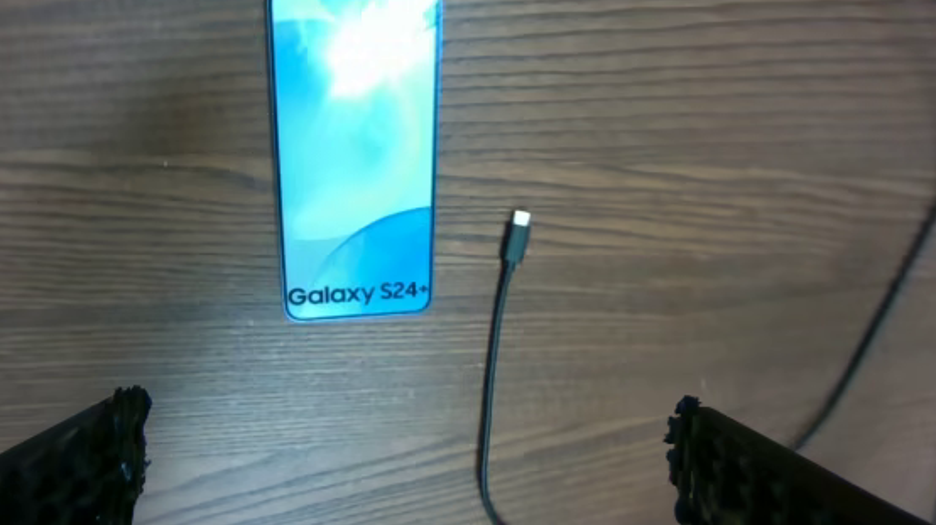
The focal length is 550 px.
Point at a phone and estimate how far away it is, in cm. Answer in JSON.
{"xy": [353, 26], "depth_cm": 24.0}
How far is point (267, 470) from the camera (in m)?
0.307
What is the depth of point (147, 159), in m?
0.244
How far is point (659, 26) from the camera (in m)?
0.278
